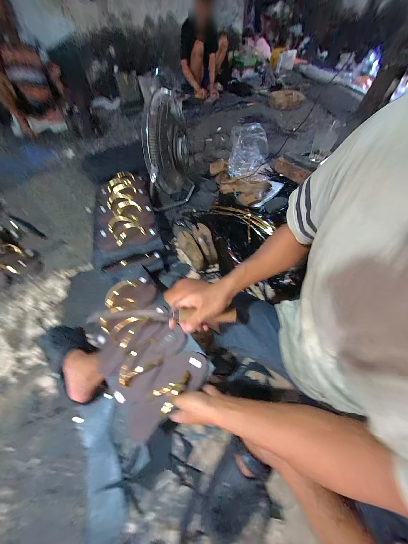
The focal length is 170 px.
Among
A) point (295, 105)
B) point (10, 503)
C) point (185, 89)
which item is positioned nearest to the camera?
point (10, 503)

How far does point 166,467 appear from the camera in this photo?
0.434 meters

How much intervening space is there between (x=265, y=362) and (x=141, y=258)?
22.20 inches

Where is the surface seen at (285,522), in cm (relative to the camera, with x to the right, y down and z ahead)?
(17.7, 54.7, 37.4)

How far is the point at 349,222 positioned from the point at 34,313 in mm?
970

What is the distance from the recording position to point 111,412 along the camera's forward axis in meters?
0.504

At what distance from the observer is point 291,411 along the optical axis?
29.5 centimetres

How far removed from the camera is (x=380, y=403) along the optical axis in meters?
0.187

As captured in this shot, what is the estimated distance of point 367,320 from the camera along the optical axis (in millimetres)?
188

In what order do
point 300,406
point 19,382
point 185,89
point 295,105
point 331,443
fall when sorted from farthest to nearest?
point 295,105
point 185,89
point 19,382
point 300,406
point 331,443

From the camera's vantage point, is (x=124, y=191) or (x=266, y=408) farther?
(x=124, y=191)

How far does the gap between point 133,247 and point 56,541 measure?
765mm

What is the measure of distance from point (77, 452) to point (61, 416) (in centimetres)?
10.8

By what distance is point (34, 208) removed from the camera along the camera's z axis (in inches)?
39.32

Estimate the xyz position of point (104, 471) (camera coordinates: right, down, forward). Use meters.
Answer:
(-0.249, 0.503, 0.431)

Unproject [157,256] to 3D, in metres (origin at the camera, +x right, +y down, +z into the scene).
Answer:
(-0.193, -0.063, 0.718)

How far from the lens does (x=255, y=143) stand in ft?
3.537

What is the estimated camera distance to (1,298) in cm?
70.8

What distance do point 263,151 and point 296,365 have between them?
1.279 metres

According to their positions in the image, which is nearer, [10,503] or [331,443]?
[331,443]

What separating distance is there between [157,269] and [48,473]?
613mm

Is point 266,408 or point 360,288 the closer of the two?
point 360,288

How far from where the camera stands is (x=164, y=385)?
15.41 inches
